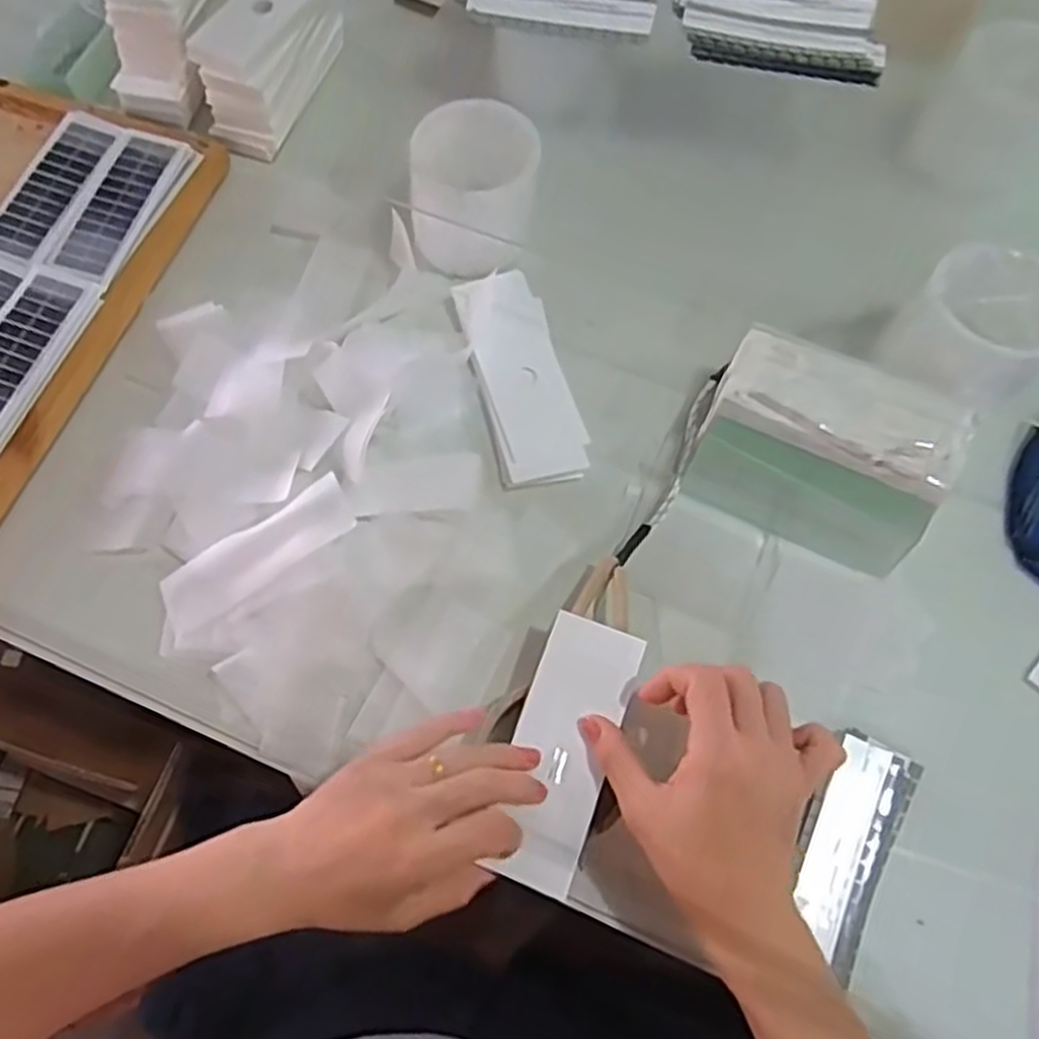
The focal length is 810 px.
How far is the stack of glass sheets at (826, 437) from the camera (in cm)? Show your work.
Opposite edges: (712, 403), (942, 502)
True span ≈ 15.9 cm
Apparent span = √((942 − 712)² + (502 − 403)²) = 250 px
Distance from the camera = focal length × true span / apparent span = 810 × 15.9 / 250 = 51.5 cm
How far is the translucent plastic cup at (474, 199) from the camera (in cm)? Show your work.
Opposite edges: (473, 98), (472, 278)
True span ≈ 12.9 cm
Apparent span = √((473 − 472)² + (278 − 98)²) = 180 px
Distance from the camera = focal length × true span / apparent span = 810 × 12.9 / 180 = 58.0 cm
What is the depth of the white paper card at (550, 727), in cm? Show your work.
Opposite edges: (603, 624), (522, 884)
True span ≈ 14.9 cm
Apparent span = √((603 − 522)² + (884 − 624)²) = 272 px
Distance from the camera = focal length × true span / apparent span = 810 × 14.9 / 272 = 44.4 cm
